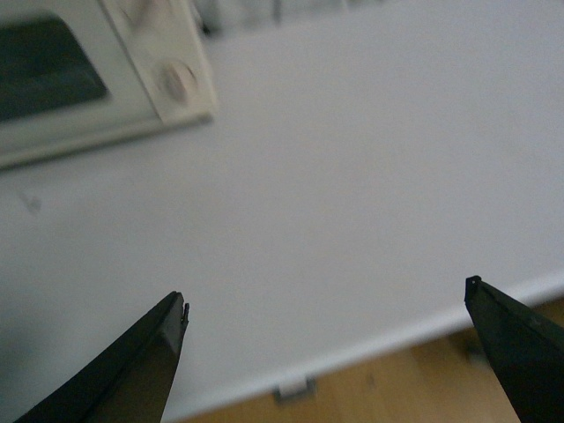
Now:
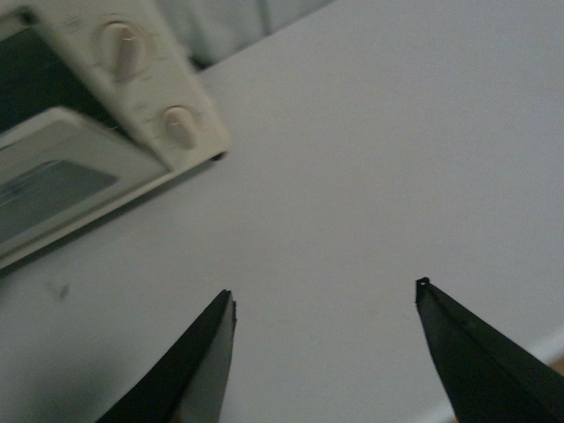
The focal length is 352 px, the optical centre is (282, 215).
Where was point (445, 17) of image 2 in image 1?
[459, 94]
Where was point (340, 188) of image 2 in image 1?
[332, 211]
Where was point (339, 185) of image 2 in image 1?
[332, 208]
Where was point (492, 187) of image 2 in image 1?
[455, 241]
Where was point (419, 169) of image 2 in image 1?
[401, 212]
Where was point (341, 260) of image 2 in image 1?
[316, 268]
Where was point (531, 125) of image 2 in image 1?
[502, 201]
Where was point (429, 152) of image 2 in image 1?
[414, 200]
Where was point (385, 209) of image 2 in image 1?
[364, 237]
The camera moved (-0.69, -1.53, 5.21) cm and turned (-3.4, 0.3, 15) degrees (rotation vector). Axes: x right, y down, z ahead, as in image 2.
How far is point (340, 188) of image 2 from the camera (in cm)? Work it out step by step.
In image 1: (332, 211)
Lens distortion: small
Without the rotation = (332, 211) rotated by (3.4, -0.3, -15) degrees = (325, 178)
Disparity in x = 325 - 340 = -15 px
Pixels from centre = 325 - 282 = 43 px
Depth = (focal length · move right - pixels from centre · move ahead) / disparity = (352 · (-0.69) - 43 · 5.21) / (-15) = (-242.88 - 224.03) / (-15) = -466.91 / (-15) = 31.1 cm
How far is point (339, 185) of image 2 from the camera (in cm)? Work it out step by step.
In image 1: (332, 208)
Lens distortion: small
Without the rotation = (332, 208) rotated by (3.4, -0.3, -15) degrees = (324, 175)
Disparity in x = 324 - 339 = -15 px
Pixels from centre = 324 - 282 = 42 px
Depth = (focal length · move right - pixels from centre · move ahead) / disparity = (352 · (-0.69) - 42 · 5.21) / (-15) = (-242.88 - 218.82) / (-15) = -461.7 / (-15) = 30.8 cm
